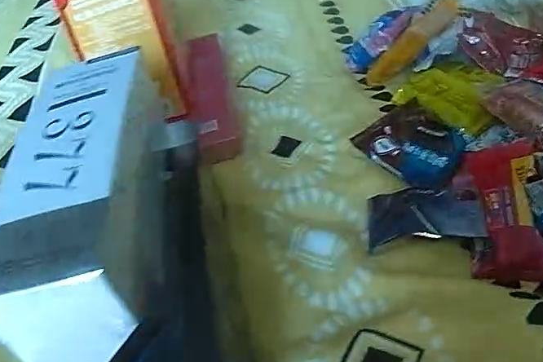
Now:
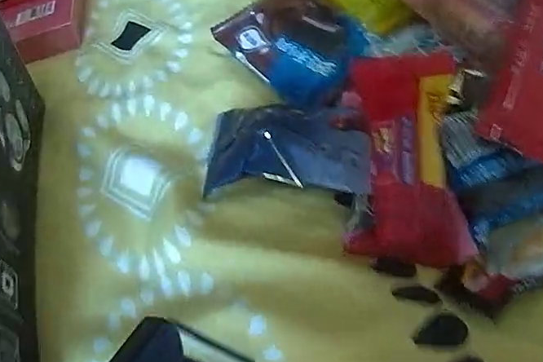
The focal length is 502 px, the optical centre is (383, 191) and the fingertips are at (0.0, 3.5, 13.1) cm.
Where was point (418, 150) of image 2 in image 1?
[515, 205]
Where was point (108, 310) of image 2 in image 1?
[310, 330]
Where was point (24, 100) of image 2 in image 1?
[216, 193]
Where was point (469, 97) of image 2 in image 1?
[540, 170]
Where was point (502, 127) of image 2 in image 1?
out of view
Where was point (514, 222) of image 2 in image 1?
out of view
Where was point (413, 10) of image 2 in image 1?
[494, 115]
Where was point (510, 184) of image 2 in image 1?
out of view
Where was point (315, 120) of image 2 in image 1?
[443, 195]
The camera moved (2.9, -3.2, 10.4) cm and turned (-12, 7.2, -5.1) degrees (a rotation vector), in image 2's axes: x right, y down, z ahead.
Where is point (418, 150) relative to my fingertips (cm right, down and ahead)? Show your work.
In image 1: (515, 205)
Lens distortion: small
Without the rotation = (515, 205) rotated by (12, -7.2, 5.1) degrees = (454, 109)
Shift in y = 109 − 150 = -41 px
Pixels from centre = 109 − 191 = -82 px
Depth = (focal length × move down − pixels from centre × move ahead) / shift = (502 × (-3.2) − (-82) × 10.4) / (-41) = (-1606.4 − (-852.8)) / (-41) = -753.6 / (-41) = 18.4 cm
Right of the camera = (x − centre x) × depth / focal length = (418 − 383) × 18.4 / 502 = 1.3 cm
Down from the camera = (y − centre y) × depth / focal length = (150 − 191) × 18.4 / 502 = -1.5 cm
Offset = (right, down, depth) − fingertips = (1.3, -1.5, 18.4) − (0.0, 3.5, 13.1) = (1.3, -5.0, 5.3) cm
Between the fingers? no
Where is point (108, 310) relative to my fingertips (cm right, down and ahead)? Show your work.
In image 1: (310, 330)
Lens distortion: too large to triangulate
Estimated depth ≈ 17.2 cm
Right of the camera ≈ -10.8 cm
Down from the camera ≈ 4.7 cm
Offset = (right, down, depth) − fingertips = (-10.8, 4.7, 17.2) − (0.0, 3.5, 13.1) = (-10.8, 1.2, 4.1) cm
Between the fingers? no
